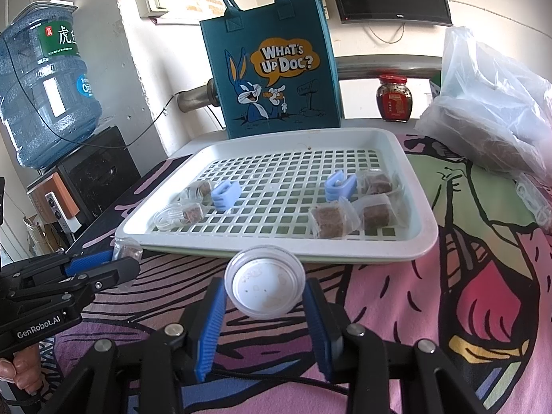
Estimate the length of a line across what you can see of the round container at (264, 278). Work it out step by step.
Actual size: about 3.9 cm
Edge pixels: (265, 246), (265, 319)
Apparent size = 319 - 246 = 73 px
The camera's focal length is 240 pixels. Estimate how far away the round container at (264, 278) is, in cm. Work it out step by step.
Depth = focal length * actual size / apparent size = 240 * 3.9 / 73 = 12.8 cm
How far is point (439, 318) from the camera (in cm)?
12.3
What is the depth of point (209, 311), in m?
0.090
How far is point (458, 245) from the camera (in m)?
0.163
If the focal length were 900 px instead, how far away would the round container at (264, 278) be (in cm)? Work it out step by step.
Depth = focal length * actual size / apparent size = 900 * 3.9 / 73 = 48.1 cm
